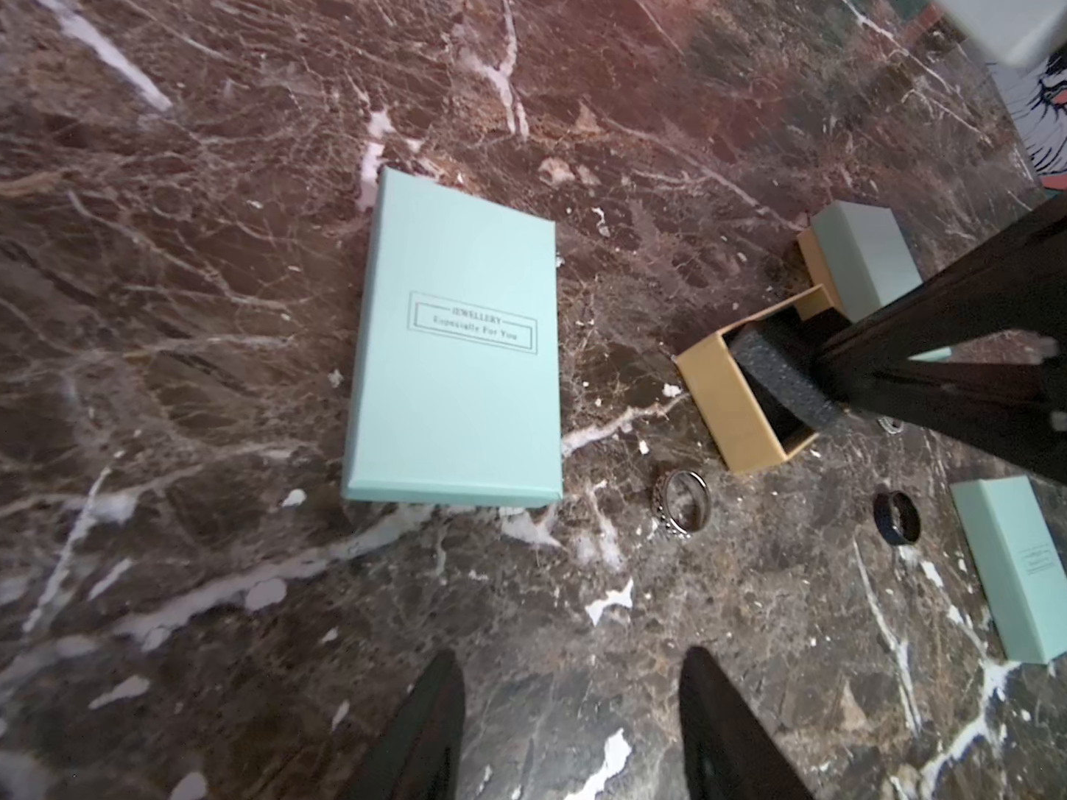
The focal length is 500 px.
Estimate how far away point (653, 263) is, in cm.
21.0
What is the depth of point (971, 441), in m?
0.148
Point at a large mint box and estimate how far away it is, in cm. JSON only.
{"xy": [455, 411], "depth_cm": 12.0}
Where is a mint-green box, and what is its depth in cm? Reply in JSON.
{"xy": [1034, 606], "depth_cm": 23.7}
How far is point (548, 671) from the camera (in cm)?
13.9
